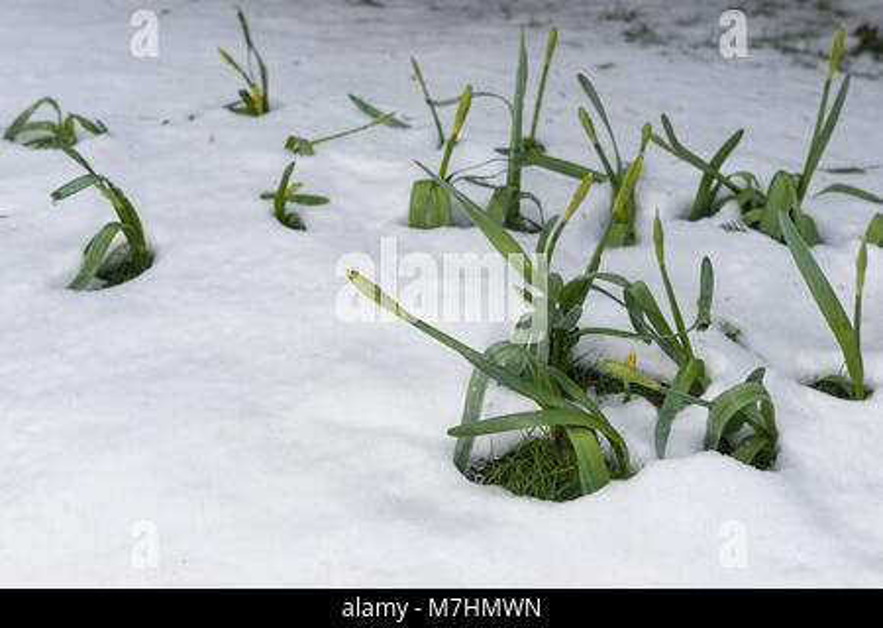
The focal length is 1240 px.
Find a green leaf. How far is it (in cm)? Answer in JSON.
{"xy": [458, 346], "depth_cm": 81.2}
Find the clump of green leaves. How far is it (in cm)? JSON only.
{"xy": [530, 356], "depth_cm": 83.9}
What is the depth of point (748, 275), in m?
1.06
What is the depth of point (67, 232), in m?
1.09
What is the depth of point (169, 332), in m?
0.94
